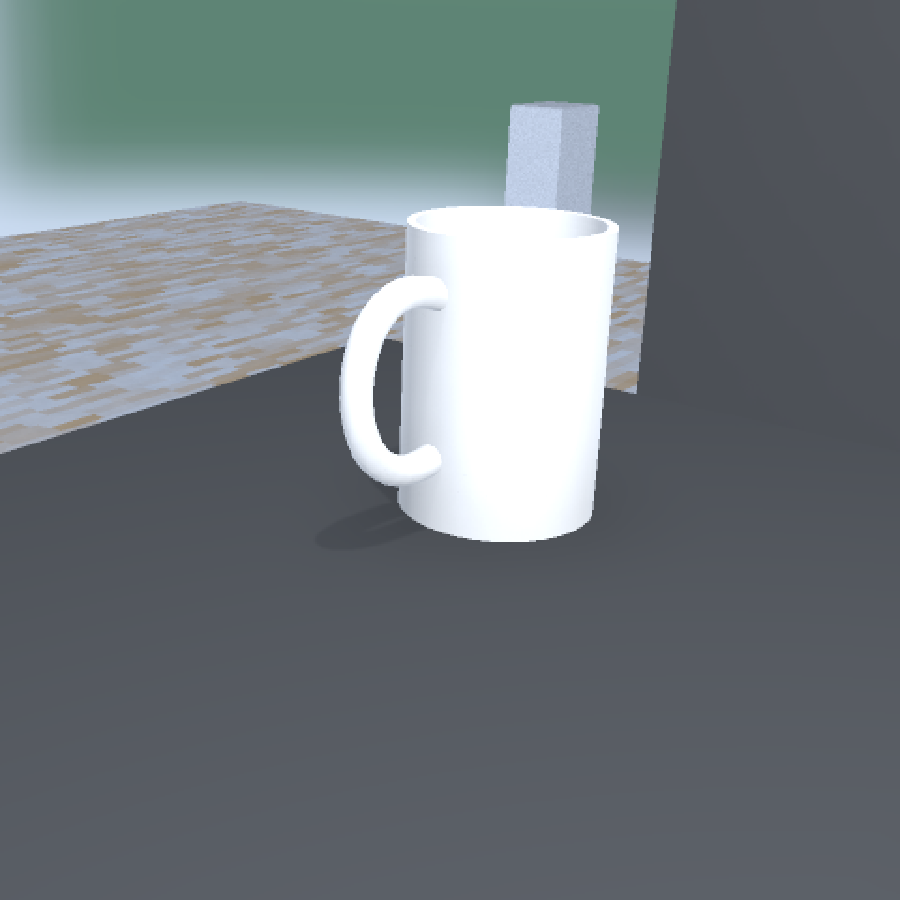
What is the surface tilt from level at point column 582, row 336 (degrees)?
90
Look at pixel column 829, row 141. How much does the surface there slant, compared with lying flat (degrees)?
90
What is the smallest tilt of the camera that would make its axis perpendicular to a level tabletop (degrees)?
70
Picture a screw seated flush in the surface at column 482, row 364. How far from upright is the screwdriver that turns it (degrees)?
90
